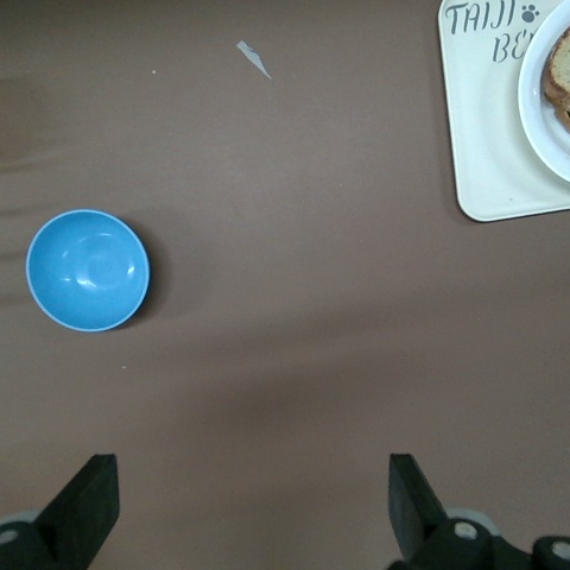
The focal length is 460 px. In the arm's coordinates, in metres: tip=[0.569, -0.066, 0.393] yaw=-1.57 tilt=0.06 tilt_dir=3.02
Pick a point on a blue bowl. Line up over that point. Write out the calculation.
Blue bowl: pixel (88, 272)
Going straight down, the gripper lands at: (278, 291)
Error right in the image ~ -0.226 m
Error up in the image ~ 0.029 m
Image right, in the arm's axes = (cos(yaw), sin(yaw)) = (cos(-1.57), sin(-1.57)) = (0.001, -1.000)
Image up, in the arm's axes = (-sin(yaw), cos(yaw)) = (1.000, 0.001)
Move = error right * image right + error up * image up = -0.226 * (0.001, -1.000) + 0.029 * (1.000, 0.001) = (0.029, 0.226) m
Target = tip + move = (0.569, -0.066) + (0.029, 0.226) = (0.598, 0.160) m
Distance to move = sqrt(0.029**2 + 0.226**2) = 0.228 m
Lined up already (within 0.02 m)? 0.228 >= 0.02, so no
